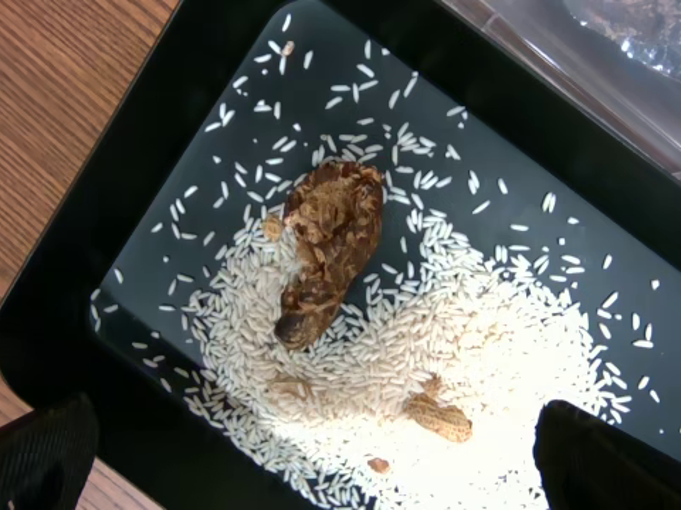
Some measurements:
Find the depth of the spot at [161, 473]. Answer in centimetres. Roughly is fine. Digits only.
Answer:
17
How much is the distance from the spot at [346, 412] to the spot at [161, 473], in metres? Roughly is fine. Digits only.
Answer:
0.07
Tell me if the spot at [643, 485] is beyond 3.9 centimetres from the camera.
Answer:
Yes
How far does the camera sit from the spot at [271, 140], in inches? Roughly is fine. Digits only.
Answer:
7
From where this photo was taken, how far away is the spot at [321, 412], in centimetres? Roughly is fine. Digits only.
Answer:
19
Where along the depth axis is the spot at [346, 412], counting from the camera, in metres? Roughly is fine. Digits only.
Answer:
0.19
